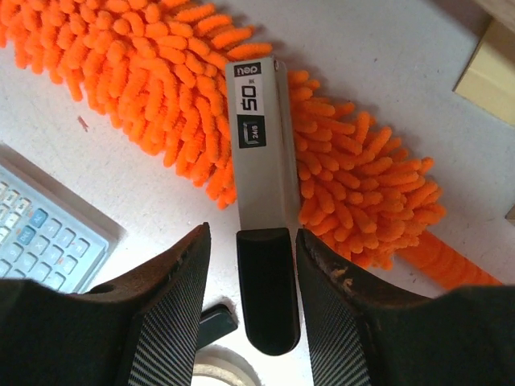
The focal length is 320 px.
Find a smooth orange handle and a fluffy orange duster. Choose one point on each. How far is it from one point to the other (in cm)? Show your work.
Smooth orange handle: at (447, 267), depth ~ 18.9 cm
Fluffy orange duster: at (147, 60), depth ~ 18.2 cm
Offset across the image ~ 21.4 cm
Depth offset = 18.9 - 18.2 = 0.7 cm
Total distance = sqrt(offset across the image**2 + depth offset**2) = sqrt(21.4**2 + 0.7**2) = 21.4 cm
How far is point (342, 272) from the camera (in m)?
0.096
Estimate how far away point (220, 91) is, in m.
0.180
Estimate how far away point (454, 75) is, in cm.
21.8
